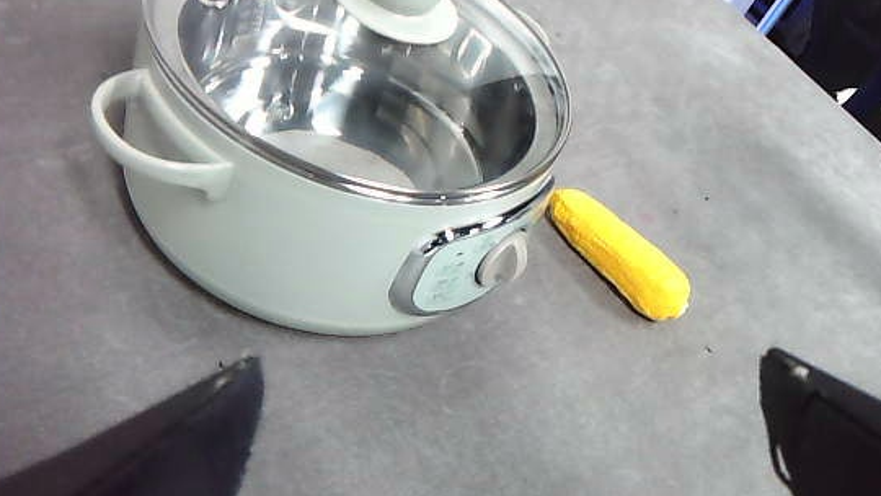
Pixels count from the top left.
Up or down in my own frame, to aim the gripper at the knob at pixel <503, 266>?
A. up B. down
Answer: B
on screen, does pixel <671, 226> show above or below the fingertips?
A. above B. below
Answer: A
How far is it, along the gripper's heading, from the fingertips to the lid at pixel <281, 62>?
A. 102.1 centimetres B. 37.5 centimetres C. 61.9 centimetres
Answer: B
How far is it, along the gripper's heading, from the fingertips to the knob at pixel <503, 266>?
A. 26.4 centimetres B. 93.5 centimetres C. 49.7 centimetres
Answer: A
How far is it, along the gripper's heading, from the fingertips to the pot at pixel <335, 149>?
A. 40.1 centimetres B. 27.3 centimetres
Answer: A
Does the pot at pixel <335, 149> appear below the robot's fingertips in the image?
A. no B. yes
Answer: A
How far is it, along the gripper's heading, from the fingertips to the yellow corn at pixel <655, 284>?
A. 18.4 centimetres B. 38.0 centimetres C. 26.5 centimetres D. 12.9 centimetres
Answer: B
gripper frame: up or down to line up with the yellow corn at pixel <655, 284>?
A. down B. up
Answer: A
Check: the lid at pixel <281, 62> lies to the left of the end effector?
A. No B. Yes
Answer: B
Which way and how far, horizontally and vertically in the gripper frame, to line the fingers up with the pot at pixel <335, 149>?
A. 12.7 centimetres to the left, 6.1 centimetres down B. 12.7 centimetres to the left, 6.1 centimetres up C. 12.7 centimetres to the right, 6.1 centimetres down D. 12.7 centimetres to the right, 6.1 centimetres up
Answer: A
